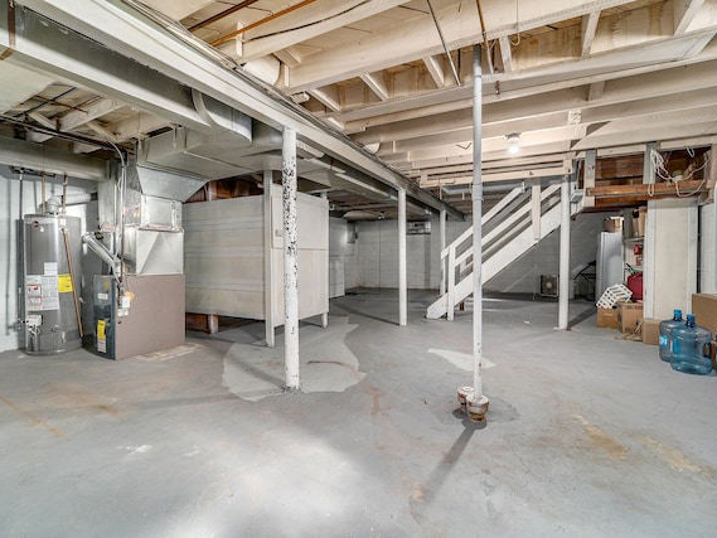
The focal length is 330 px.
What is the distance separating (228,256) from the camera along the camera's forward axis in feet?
14.4

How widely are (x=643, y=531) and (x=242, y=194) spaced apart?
17.3 ft

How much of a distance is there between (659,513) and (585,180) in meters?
3.76

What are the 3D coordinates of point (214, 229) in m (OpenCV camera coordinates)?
(-1.94, -0.53, 4.50)

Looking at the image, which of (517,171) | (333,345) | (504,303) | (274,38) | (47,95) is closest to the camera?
(274,38)

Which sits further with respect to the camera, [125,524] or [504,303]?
[504,303]

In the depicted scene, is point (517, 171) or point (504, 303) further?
point (504, 303)

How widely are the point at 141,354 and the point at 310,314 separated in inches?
79.3

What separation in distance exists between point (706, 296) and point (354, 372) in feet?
11.7

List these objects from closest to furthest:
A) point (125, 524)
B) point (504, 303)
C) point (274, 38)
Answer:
point (125, 524)
point (274, 38)
point (504, 303)

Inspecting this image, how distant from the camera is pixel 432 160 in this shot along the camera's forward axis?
430cm

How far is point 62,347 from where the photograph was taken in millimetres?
3624

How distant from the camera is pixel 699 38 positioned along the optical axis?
1.87 metres

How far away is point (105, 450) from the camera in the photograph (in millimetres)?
1851

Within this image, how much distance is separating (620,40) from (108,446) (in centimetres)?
379

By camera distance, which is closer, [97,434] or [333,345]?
[97,434]

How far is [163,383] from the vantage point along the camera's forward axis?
9.14 ft

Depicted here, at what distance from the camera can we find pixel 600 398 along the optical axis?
2451 millimetres

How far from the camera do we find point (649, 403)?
236 cm

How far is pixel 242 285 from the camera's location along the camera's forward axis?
14.0 feet

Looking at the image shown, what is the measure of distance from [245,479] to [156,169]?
11.0ft

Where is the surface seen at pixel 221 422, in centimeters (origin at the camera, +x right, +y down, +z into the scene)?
(-89, 99, 214)

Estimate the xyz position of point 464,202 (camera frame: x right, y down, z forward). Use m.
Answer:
(2.61, -1.65, 8.15)
